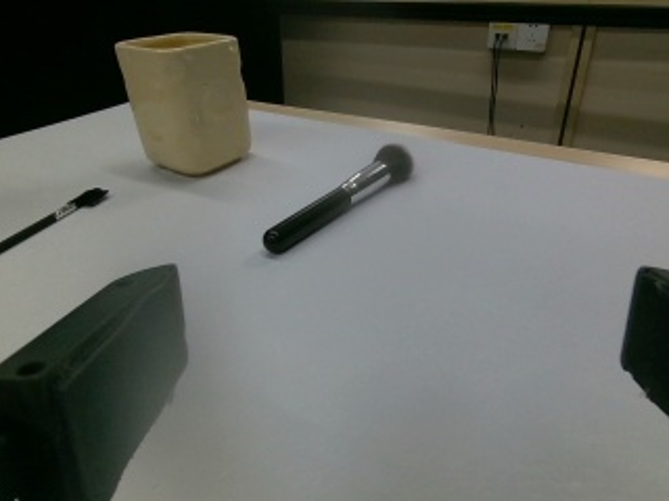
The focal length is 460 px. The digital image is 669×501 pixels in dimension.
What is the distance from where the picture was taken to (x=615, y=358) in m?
0.21

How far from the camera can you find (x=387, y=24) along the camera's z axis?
4.884ft

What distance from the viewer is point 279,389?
208 millimetres

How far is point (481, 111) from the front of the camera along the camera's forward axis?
1469 millimetres

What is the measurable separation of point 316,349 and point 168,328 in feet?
0.49

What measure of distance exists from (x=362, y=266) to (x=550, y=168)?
0.737ft

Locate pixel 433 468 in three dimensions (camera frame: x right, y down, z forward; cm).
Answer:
(3.8, 8.3, 17.1)

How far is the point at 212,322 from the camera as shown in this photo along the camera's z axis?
0.25 meters

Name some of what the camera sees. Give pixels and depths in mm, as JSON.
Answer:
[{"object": "cream square cup", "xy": [189, 99], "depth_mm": 377}, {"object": "thick black makeup brush", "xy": [333, 199], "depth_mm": 332}, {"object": "thin black brush", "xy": [9, 245], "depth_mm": 330}]

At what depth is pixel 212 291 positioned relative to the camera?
273 millimetres

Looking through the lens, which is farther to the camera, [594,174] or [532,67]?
[532,67]

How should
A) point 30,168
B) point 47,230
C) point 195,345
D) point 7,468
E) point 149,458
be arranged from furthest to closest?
point 30,168
point 47,230
point 195,345
point 149,458
point 7,468

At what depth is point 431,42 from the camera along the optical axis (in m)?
1.45

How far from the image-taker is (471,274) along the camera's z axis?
27.1 cm

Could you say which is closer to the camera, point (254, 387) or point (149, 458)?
point (149, 458)

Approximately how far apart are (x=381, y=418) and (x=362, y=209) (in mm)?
188

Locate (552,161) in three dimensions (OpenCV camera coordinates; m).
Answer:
(0.202, -0.082, 0.408)

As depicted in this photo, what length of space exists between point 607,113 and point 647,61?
6.52 inches
